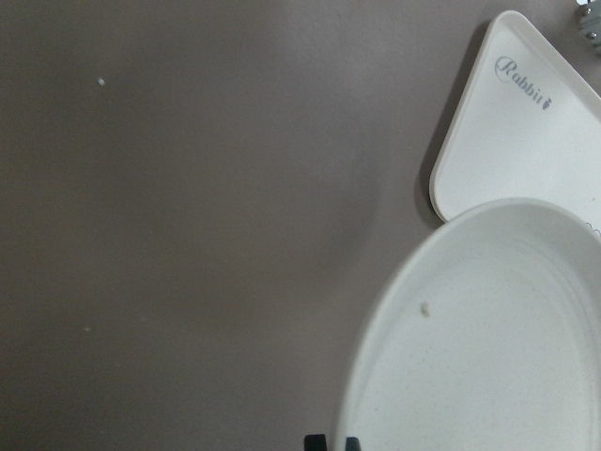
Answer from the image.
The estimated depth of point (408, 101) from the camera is 370 mm.
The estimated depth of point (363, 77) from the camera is 349 mm.
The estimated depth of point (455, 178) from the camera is 392 mm.
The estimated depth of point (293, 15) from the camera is 320 mm.
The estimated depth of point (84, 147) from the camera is 259 mm.
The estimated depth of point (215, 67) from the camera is 294 mm.
